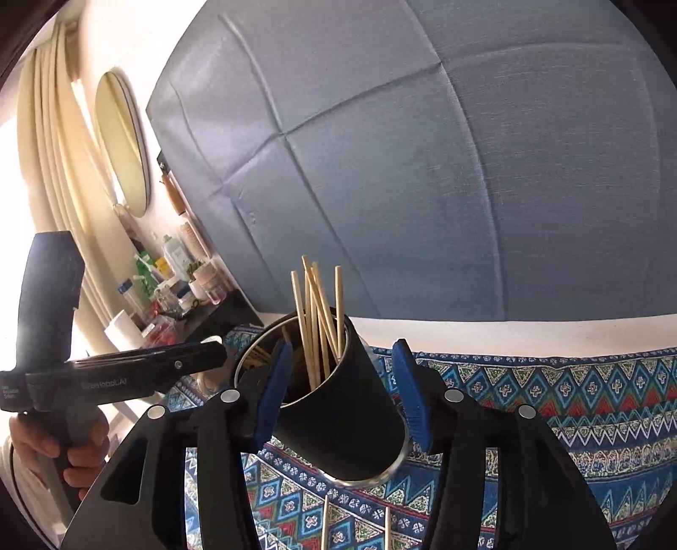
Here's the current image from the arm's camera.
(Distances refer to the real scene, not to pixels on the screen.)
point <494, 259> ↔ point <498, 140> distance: 0.130 m
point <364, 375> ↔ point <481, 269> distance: 0.190 m
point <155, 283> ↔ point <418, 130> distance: 1.083 m
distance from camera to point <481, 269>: 0.265 m
